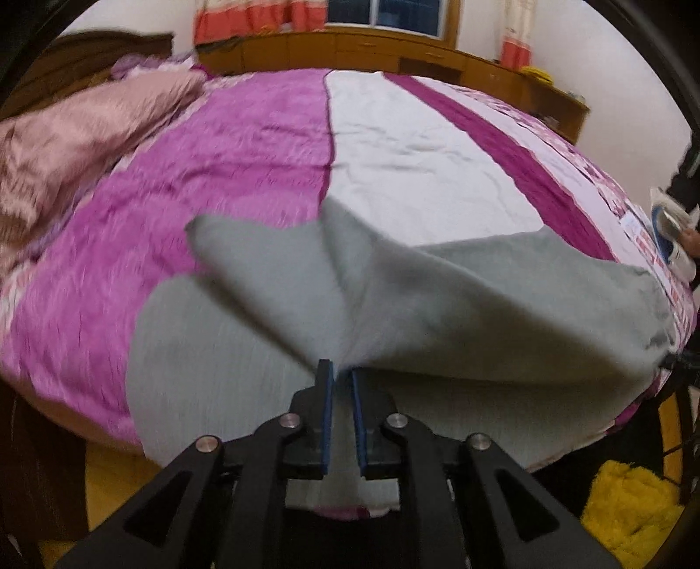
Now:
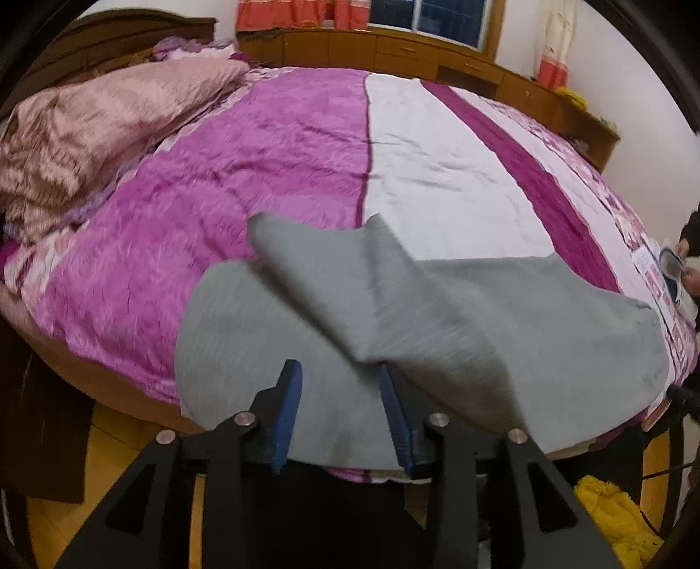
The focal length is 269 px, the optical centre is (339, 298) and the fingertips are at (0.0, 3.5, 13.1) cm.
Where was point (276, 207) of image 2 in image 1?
[228, 210]
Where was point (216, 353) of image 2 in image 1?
[168, 386]
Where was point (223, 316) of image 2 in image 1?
[172, 342]
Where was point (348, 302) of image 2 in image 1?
[310, 307]
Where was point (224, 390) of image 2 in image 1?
[181, 428]
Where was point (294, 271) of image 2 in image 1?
[242, 279]
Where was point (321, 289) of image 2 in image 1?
[275, 295]
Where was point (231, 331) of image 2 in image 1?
[182, 358]
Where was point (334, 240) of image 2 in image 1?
[288, 235]
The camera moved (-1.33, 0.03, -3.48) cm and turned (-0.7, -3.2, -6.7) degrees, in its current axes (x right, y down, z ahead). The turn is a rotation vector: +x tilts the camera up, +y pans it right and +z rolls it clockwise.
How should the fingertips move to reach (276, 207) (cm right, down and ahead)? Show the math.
Same point in image 1: (228, 210)
Lens distortion: too large to triangulate
Depth by eye ≈ 26.7 cm
Right of the camera ≈ -6.6 cm
Down from the camera ≈ -9.6 cm
From the fingertips = (right, down, depth) - fingertips = (-6.6, -9.6, 26.7) - (0.0, 3.5, 13.1) = (-6.6, -13.1, 13.6) cm
Between the fingers? no
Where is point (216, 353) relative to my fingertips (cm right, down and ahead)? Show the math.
Same point in image 1: (168, 386)
Lens distortion: too large to triangulate
Depth by eye ≈ 16.5 cm
Right of the camera ≈ -8.2 cm
Down from the camera ≈ 3.7 cm
From the fingertips = (right, down, depth) - fingertips = (-8.2, 3.7, 16.5) - (0.0, 3.5, 13.1) = (-8.2, 0.2, 3.4) cm
Between the fingers? no
